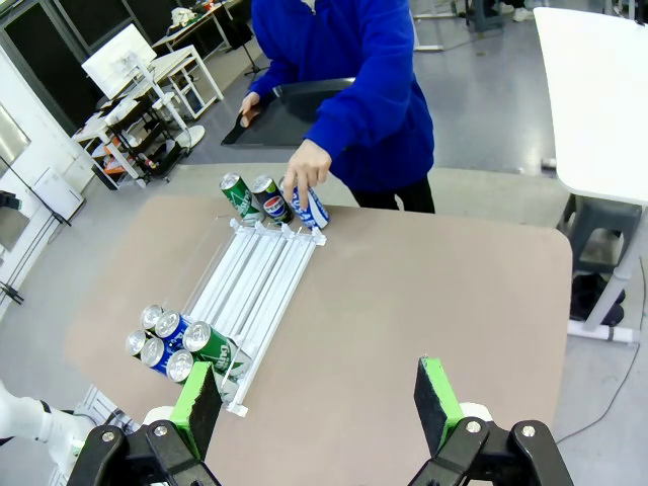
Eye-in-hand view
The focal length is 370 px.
Tell me: the blue can located at (313, 211) or the spot at (548, 57), which is nearer the camera?
The blue can located at (313, 211).

Tell me: the spot at (426, 264) or the spot at (85, 30), which is nearer the camera?
The spot at (426, 264).

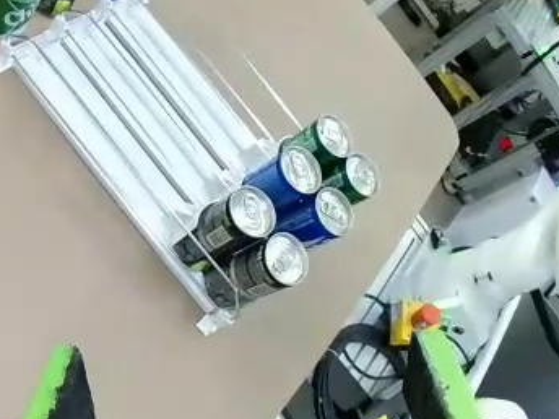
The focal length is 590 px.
Tell me: the spot at (442, 184) or the rack located at (124, 98), which is nearer the camera?
The rack located at (124, 98).

Tell me: the spot at (428, 161) or the spot at (411, 23), which is nearer the camera?
The spot at (428, 161).

